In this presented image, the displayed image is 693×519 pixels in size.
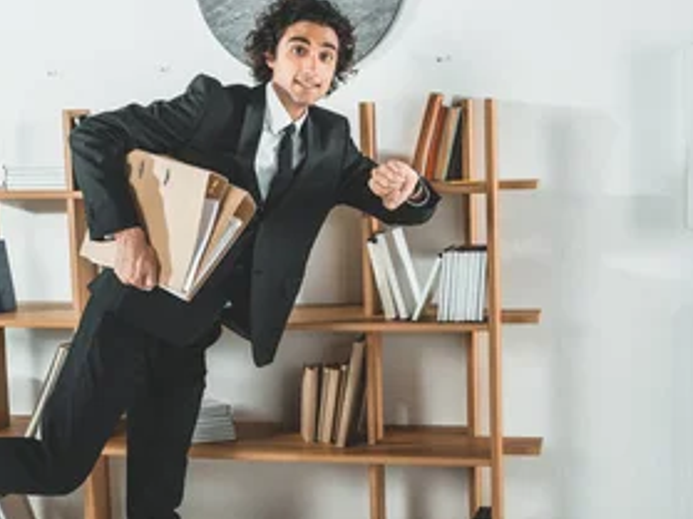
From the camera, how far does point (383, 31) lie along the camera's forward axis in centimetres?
400

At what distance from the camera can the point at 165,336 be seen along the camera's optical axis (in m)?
3.55

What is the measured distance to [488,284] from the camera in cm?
372

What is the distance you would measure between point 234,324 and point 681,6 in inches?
60.1

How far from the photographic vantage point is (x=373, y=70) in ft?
13.2

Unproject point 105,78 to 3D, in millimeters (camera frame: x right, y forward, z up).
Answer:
(-743, 4214, 559)

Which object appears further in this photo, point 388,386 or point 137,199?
point 388,386

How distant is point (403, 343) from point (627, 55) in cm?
107

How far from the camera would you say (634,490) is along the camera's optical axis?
3997 mm

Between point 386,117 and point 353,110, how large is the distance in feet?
0.33

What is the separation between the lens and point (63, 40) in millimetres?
4239

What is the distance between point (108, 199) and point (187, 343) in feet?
1.47

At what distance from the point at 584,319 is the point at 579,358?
12 cm

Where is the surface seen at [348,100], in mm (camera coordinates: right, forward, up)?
(7, 4062, 472)

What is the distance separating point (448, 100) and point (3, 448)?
5.23 feet

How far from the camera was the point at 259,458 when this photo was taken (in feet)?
12.6

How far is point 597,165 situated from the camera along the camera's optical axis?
3.93 meters

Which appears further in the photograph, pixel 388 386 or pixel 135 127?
pixel 388 386

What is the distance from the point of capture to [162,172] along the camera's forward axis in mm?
3385

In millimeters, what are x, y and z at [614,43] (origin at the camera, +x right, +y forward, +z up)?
(760, 3879, 612)
